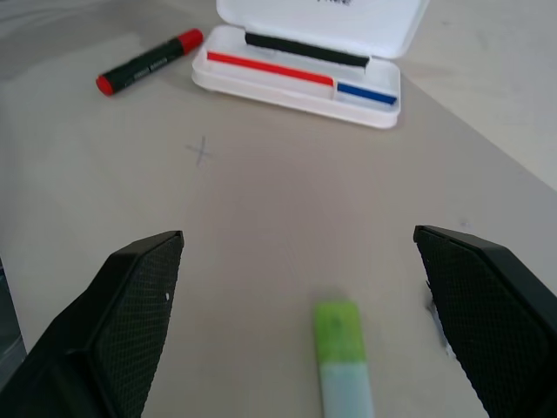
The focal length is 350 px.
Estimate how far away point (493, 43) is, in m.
0.40
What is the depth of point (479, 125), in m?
0.32
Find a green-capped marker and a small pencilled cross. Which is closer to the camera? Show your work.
Green-capped marker: pixel (339, 340), depth ≈ 20.1 cm
Small pencilled cross: pixel (202, 152), depth ≈ 27.8 cm
Compare the depths: 20.1 < 27.8
Closer to the camera: green-capped marker
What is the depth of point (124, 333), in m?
0.06
